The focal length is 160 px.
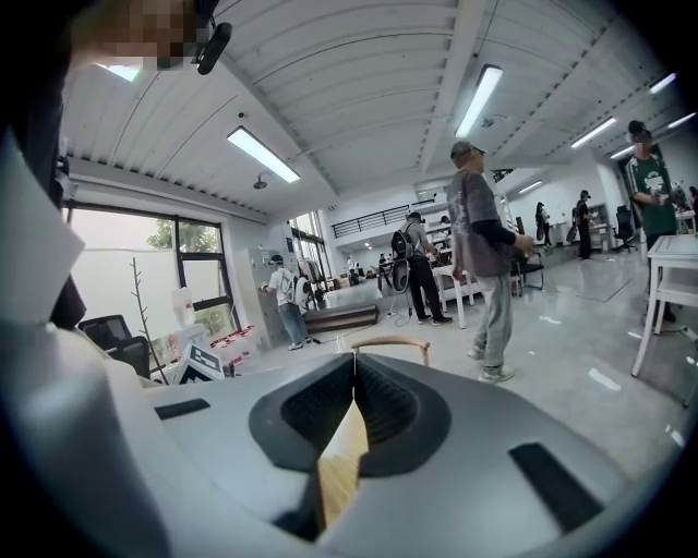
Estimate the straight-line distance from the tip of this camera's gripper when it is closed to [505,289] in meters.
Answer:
1.17

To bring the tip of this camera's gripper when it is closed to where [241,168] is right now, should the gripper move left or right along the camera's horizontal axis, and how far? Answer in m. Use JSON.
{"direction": "left", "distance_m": 1.689}

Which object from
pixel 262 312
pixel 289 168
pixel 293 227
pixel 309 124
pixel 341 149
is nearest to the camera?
pixel 309 124

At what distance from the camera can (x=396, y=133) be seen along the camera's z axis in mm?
2011

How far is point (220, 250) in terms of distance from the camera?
272.2 cm

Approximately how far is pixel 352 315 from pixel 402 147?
3264 millimetres

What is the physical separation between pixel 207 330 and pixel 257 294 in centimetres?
111.3

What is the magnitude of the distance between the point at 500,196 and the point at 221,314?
598.3cm

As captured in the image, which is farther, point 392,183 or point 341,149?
point 392,183

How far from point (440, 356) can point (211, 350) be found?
110.67 inches

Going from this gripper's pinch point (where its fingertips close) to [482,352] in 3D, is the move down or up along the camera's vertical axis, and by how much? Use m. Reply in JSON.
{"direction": "down", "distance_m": 0.634}

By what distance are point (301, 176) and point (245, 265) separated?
6.166ft

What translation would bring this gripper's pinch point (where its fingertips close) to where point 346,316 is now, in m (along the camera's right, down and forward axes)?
(-0.157, 0.811, 3.172)

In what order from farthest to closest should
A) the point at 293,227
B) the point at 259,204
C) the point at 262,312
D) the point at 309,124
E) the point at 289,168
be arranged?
1. the point at 293,227
2. the point at 259,204
3. the point at 262,312
4. the point at 289,168
5. the point at 309,124

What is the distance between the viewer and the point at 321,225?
5.05 meters

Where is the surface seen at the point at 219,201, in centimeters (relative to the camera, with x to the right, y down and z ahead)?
(-249.9, -135.9, 241.2)

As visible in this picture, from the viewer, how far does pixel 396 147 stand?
2.37 meters

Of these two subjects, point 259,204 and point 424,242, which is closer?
point 424,242

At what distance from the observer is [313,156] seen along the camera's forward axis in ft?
7.29

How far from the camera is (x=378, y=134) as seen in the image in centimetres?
200.0

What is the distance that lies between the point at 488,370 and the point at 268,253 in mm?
3697

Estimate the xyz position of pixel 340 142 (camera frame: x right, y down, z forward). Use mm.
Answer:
(-200, -1949, 2049)

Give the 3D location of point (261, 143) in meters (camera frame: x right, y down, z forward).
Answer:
(-0.972, -1.368, 1.315)

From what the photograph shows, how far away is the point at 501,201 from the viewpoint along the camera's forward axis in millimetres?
2602

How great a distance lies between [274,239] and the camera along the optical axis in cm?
404.2

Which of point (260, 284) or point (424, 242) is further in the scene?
point (260, 284)

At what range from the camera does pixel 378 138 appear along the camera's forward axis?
2.10m
